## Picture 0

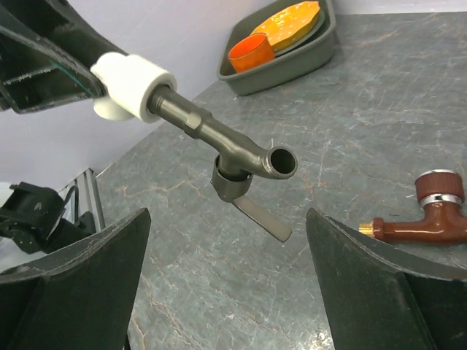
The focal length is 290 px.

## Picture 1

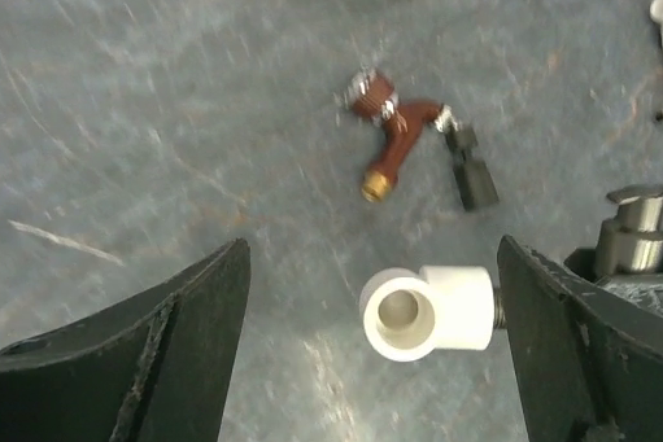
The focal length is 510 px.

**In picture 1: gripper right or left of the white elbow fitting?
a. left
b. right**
a

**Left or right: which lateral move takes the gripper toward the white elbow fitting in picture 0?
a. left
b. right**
a

